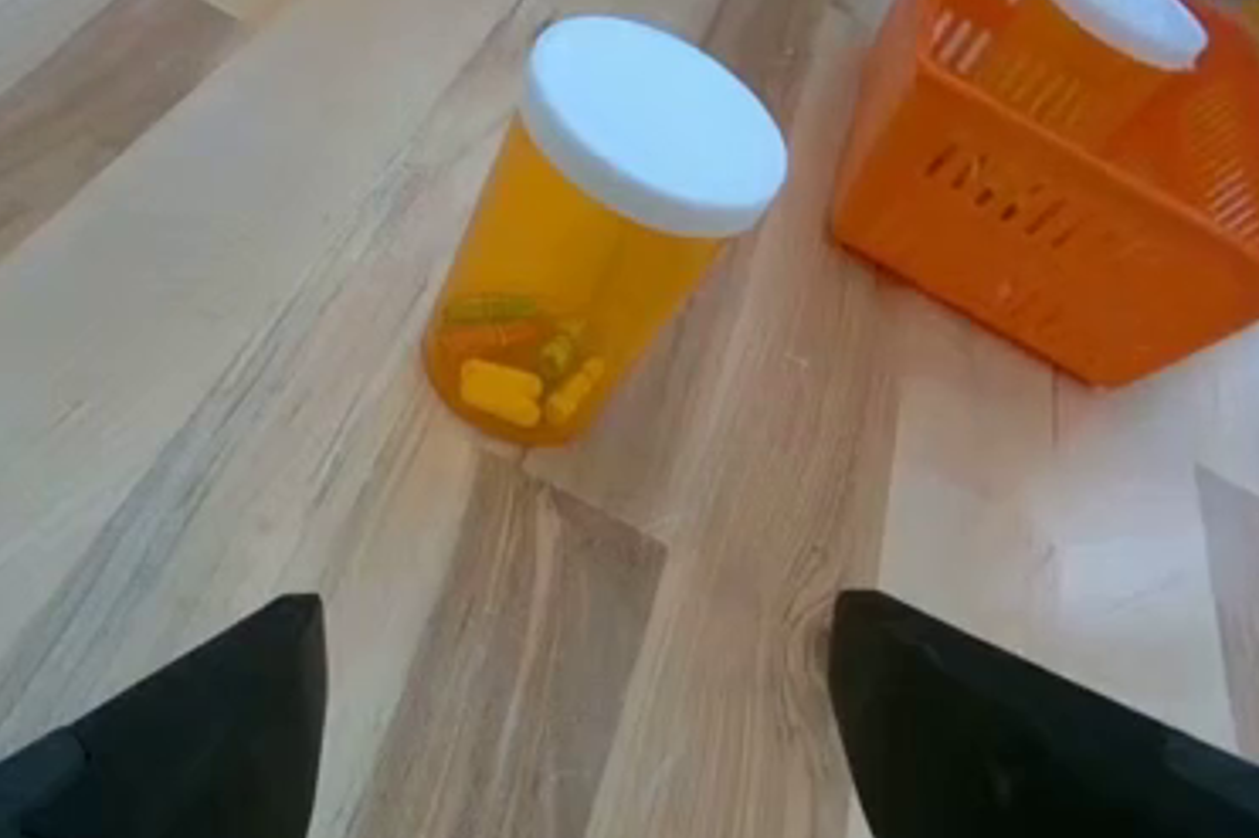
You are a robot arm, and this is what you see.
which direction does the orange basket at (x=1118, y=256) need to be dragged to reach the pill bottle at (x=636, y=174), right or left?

left

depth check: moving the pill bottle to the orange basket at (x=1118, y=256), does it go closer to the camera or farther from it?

farther

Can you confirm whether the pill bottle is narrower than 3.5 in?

Yes.

